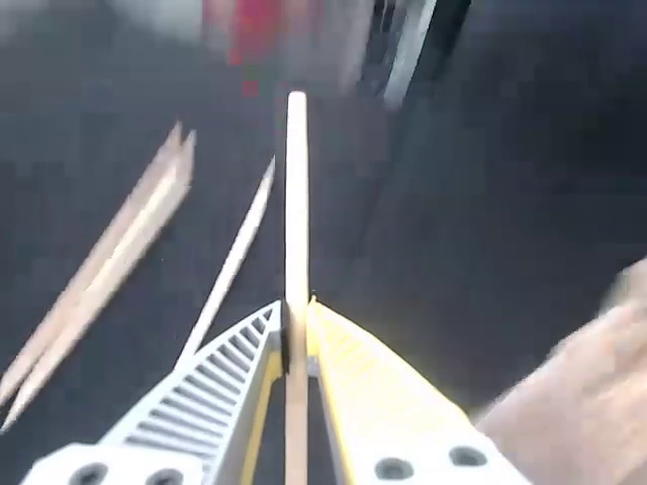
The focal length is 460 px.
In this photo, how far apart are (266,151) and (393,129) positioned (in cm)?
12.6

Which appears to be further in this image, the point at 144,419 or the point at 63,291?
the point at 63,291

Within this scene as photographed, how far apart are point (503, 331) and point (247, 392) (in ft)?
0.966

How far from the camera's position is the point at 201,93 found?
45.8 centimetres

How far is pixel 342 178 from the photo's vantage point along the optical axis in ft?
1.351

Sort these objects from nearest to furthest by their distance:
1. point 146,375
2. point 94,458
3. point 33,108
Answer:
point 94,458, point 146,375, point 33,108

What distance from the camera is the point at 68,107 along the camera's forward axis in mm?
438

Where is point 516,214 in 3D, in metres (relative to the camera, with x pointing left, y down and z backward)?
(-0.179, -0.020, -0.405)

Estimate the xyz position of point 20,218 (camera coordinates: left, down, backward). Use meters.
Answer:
(0.233, -0.015, -0.368)

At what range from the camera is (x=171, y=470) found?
0.230 feet

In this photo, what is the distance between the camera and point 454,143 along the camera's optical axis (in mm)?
445

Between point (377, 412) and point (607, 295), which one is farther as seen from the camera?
point (607, 295)

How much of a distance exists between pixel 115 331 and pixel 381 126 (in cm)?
29.7

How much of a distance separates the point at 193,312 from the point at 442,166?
0.258 m

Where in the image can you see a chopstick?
[294, 182]

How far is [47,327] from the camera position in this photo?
318 millimetres

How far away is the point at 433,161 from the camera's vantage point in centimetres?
43.1

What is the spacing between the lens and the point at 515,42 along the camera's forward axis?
52.0 centimetres
